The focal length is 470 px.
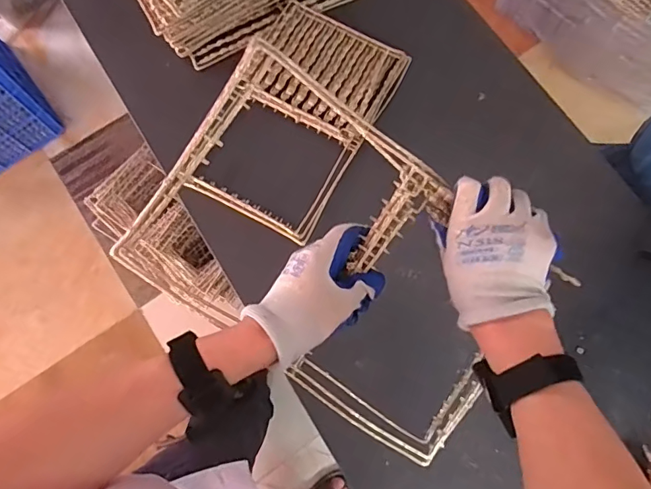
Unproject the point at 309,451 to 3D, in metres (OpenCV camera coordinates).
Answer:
(-0.043, 0.572, 1.303)

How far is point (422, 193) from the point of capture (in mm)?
434

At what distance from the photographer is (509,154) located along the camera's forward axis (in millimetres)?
750

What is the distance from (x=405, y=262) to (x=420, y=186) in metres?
0.274

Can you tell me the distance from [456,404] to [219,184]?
1.497 ft

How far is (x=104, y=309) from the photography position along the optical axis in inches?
56.07

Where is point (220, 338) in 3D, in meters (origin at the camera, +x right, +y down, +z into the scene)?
(-0.081, 0.072, 0.360)

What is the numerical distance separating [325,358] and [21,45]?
1638 mm

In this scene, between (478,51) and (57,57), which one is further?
(57,57)

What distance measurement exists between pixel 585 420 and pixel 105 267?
1.383 m

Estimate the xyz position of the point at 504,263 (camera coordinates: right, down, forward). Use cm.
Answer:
(14.7, 1.5, 38.8)

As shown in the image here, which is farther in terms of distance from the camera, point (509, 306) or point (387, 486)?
point (387, 486)

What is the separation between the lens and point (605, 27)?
1390 mm

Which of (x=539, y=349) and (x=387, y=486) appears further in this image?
(x=387, y=486)

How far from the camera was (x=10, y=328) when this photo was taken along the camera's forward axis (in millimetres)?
1367

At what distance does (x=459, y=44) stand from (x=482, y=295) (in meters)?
0.540

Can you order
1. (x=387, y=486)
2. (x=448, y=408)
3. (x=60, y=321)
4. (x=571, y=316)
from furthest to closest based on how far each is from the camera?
(x=60, y=321) > (x=571, y=316) > (x=387, y=486) > (x=448, y=408)

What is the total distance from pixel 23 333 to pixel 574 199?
146.3 cm

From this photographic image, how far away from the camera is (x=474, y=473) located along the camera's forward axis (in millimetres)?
643

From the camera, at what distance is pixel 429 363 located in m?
0.675

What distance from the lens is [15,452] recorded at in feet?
0.950

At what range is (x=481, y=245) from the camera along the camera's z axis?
0.389 meters

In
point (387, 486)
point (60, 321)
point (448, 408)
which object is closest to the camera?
point (448, 408)
